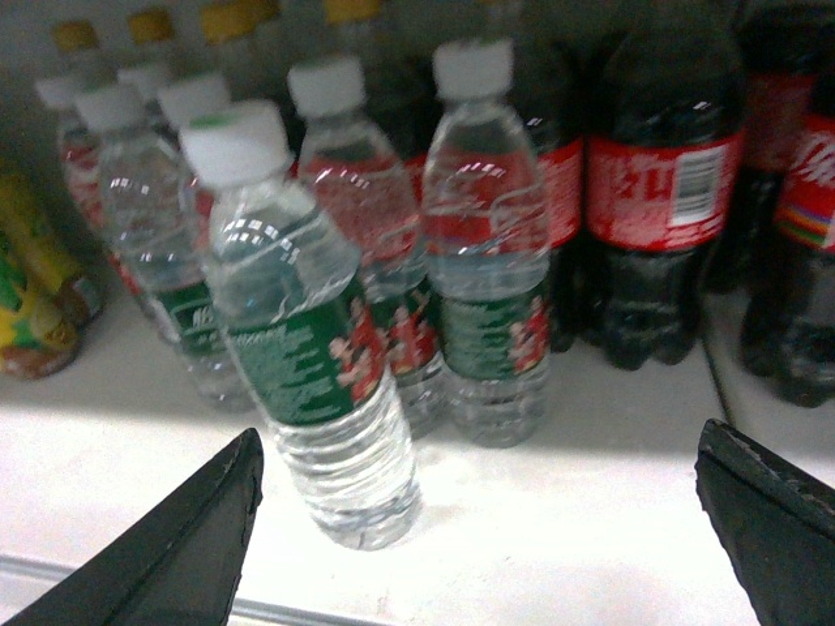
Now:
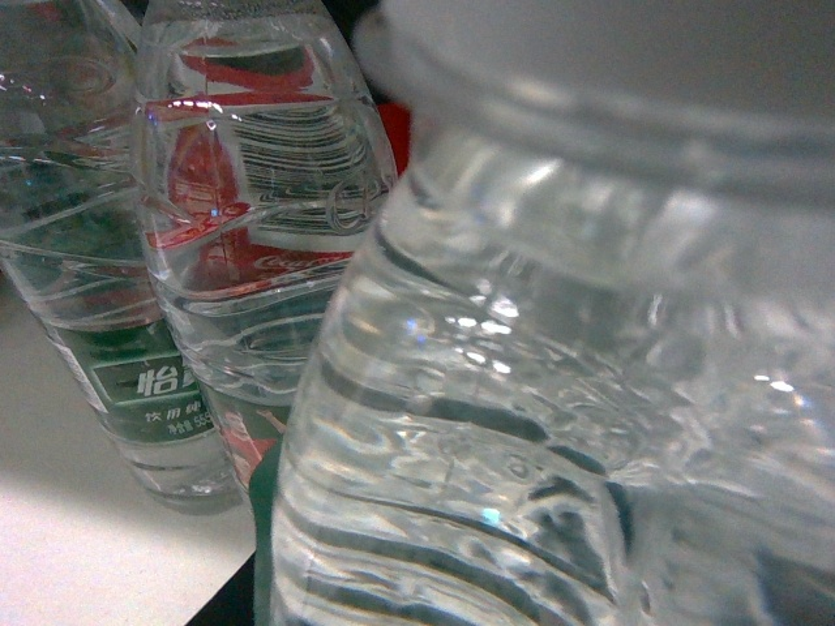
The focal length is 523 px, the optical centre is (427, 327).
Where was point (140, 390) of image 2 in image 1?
[195, 321]
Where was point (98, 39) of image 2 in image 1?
[163, 157]
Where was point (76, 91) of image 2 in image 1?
[156, 179]
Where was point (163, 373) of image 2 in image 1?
[206, 310]
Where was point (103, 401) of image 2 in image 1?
[178, 332]
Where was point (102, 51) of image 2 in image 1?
[165, 161]
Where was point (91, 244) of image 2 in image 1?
[167, 245]
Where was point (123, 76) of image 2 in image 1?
[174, 169]
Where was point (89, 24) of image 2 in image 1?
[159, 151]
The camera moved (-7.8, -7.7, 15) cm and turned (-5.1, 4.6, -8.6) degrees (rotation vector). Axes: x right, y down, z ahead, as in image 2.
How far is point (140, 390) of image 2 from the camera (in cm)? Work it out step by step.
Match in image 1: (195, 321)
Lens distortion: small
Without the rotation = (195, 321) rotated by (5.1, -4.6, 8.6) degrees = (148, 234)
Disparity in y = 234 - 390 = -156 px
Pixels from centre = 234 - 327 = -93 px
Depth = (focal length · move down - pixels from centre · move ahead) / disparity = (523 · (-7.7) - (-93) · 15) / (-156) = (-4027.1 - (-1395)) / (-156) = -2632.1 / (-156) = 16.9 cm
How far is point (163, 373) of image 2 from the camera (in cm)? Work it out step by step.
Match in image 1: (206, 310)
Lens distortion: small
Without the rotation = (206, 310) rotated by (5.1, -4.6, 8.6) degrees = (161, 224)
Disparity in y = 224 - 373 = -149 px
Pixels from centre = 224 - 327 = -103 px
Depth = (focal length · move down - pixels from centre · move ahead) / disparity = (523 · (-7.7) - (-103) · 15) / (-149) = (-4027.1 - (-1545)) / (-149) = -2482.1 / (-149) = 16.7 cm
